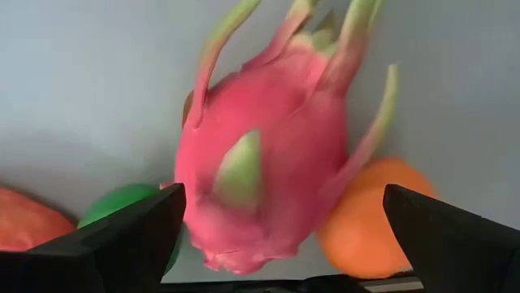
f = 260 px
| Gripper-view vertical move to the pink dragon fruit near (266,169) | up |
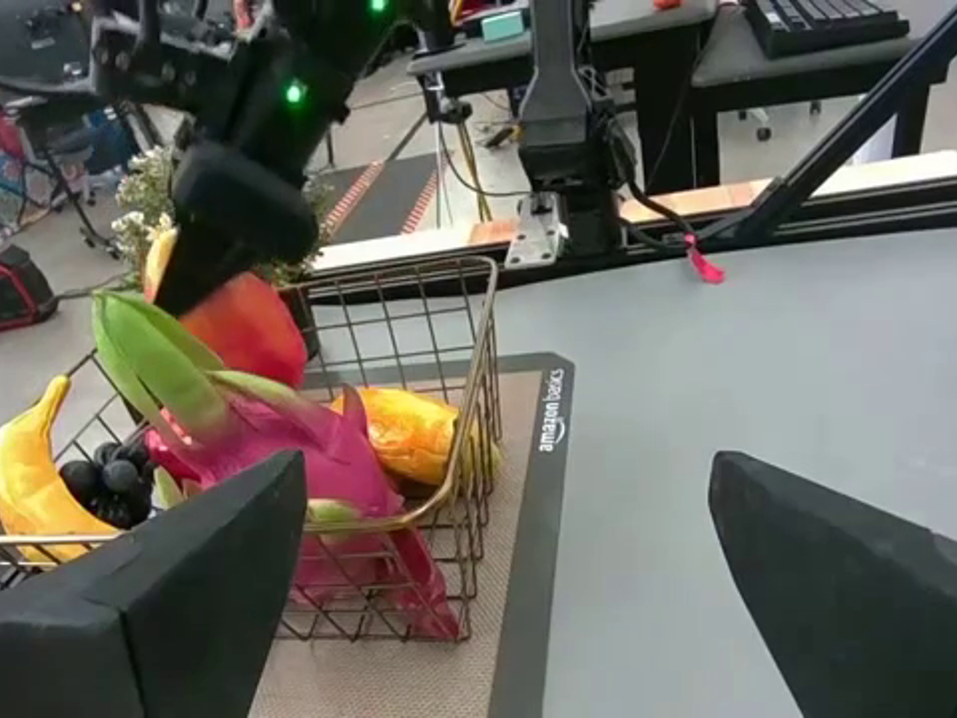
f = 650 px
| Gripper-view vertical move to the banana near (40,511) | down |
